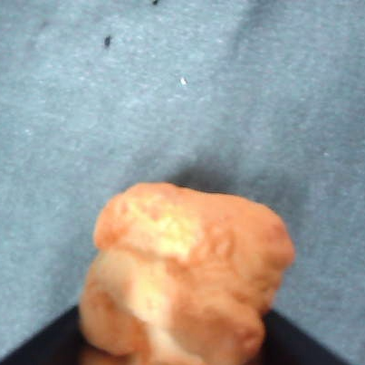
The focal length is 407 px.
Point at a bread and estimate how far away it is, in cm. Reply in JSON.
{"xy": [184, 272], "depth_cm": 9.3}
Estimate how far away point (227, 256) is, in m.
0.10
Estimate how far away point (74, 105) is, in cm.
14.8
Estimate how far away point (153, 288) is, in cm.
9.1
